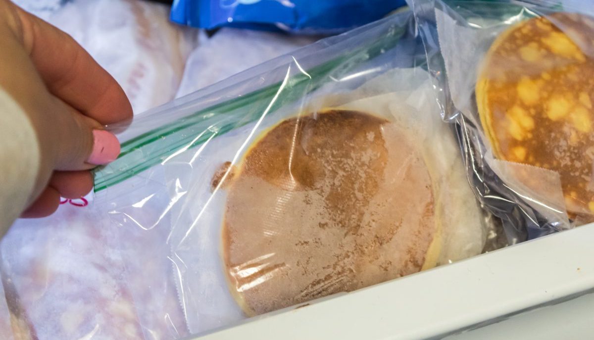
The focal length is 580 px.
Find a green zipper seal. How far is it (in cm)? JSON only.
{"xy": [217, 115], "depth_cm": 28.0}
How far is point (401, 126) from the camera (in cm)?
26.1
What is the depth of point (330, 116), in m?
0.262
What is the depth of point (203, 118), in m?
0.279
